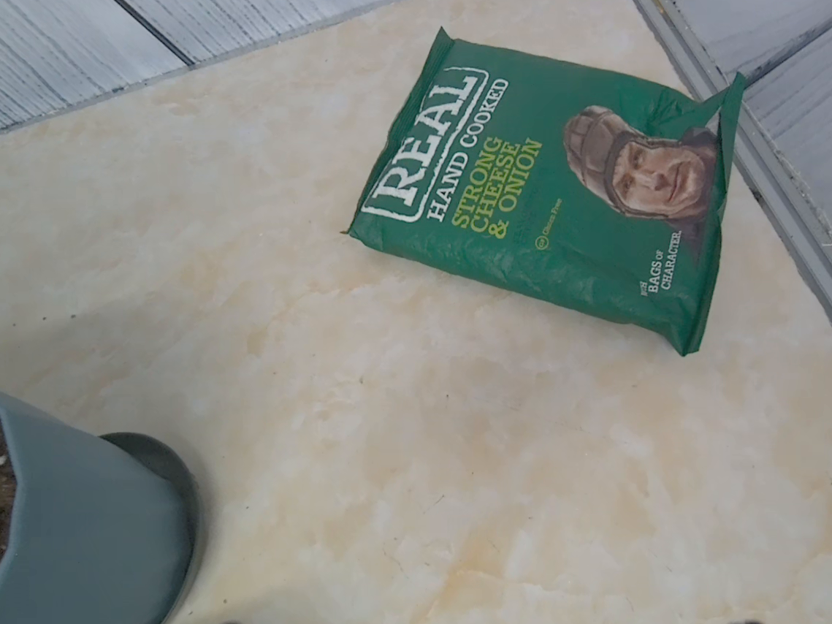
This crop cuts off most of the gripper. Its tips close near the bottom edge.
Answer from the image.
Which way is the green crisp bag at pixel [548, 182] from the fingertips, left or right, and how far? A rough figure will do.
0.04 metres right.
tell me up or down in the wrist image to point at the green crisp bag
Up.
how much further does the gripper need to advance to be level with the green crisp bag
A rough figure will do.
Roughly 0.27 metres.
